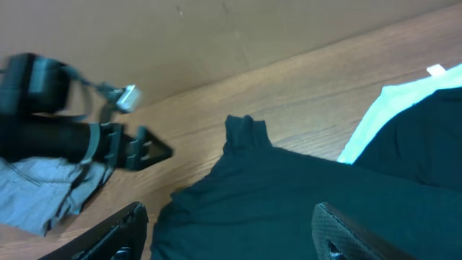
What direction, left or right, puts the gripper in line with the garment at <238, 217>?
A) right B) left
A
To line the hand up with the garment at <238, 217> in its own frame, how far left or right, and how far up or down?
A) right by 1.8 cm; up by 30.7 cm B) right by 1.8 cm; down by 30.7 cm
B
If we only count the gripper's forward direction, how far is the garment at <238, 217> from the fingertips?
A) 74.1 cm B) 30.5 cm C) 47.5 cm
B
